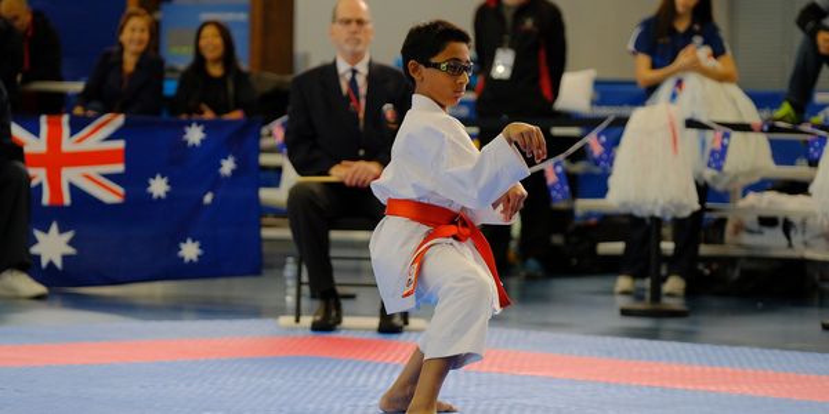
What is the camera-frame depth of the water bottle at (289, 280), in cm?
1447.0
